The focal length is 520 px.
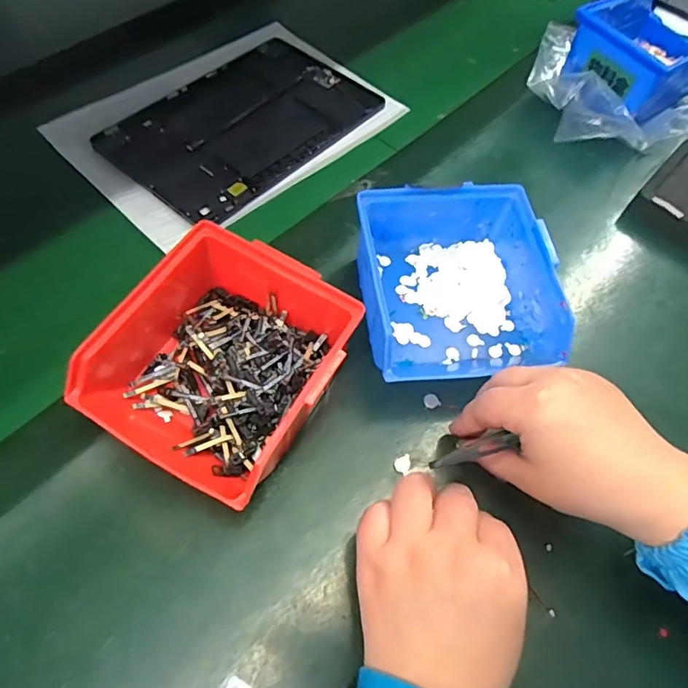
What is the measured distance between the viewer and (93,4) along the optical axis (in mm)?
868

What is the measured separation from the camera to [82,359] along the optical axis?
0.28 metres

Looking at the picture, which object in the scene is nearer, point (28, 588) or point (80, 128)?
point (28, 588)

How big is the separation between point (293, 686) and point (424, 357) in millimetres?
211

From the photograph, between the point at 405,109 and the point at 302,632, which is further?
the point at 405,109

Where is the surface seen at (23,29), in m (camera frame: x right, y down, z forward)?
(-0.512, -0.503, 0.831)

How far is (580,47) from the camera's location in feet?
1.63

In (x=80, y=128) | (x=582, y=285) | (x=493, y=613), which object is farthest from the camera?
(x=80, y=128)

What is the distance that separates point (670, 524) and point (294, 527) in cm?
19.1

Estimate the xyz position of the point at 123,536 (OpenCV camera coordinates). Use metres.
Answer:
(-0.125, 0.109, 0.295)

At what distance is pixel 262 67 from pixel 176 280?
0.29m

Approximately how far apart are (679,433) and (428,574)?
235 mm

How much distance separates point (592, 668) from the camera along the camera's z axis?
11.18 inches

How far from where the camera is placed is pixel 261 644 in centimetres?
27.1

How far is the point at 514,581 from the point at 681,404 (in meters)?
0.22

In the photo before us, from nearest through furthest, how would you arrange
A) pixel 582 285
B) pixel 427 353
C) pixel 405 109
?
pixel 427 353 → pixel 582 285 → pixel 405 109

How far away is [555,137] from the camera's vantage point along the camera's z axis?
0.50 meters

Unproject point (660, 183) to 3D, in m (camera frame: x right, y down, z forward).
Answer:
(0.277, -0.141, 0.455)

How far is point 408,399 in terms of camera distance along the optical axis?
1.158 feet

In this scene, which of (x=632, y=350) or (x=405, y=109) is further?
(x=405, y=109)

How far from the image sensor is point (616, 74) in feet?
1.58

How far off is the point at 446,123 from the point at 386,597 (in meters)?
0.43

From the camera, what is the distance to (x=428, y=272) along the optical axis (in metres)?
0.40
